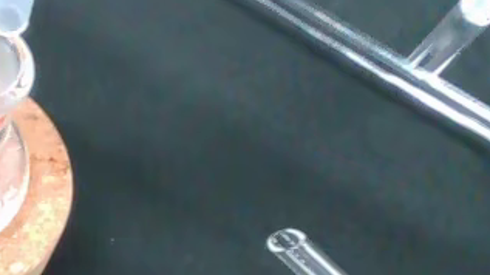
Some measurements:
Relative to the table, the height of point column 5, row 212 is 3.2 centimeters.
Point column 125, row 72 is 0.0 centimeters above the table.
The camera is 28.7 centimeters above the table.
